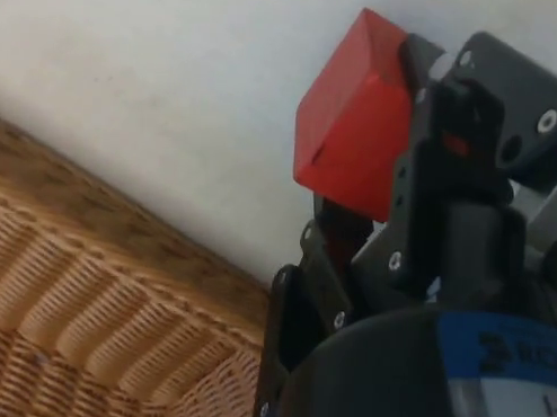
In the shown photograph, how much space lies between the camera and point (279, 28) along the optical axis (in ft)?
1.040

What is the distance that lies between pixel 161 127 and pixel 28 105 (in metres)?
0.067

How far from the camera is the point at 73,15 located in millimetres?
322

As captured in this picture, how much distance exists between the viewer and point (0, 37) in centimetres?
33.1

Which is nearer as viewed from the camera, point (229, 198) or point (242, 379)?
point (229, 198)

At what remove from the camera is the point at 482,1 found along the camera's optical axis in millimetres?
302

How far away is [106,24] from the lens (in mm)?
323

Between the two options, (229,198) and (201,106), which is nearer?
(201,106)

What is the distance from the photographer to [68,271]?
1.332 feet

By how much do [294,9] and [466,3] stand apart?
2.99 inches

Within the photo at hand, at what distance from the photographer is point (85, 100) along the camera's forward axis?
0.350 meters

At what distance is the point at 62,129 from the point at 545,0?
0.793 feet

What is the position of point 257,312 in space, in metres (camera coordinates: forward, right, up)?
(0.378, -0.012, -0.058)

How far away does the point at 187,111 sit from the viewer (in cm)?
34.9

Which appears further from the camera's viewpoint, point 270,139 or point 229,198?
point 229,198

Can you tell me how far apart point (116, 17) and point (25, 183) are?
0.088m

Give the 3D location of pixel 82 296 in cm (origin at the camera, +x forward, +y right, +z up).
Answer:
(41.6, -11.7, -5.3)
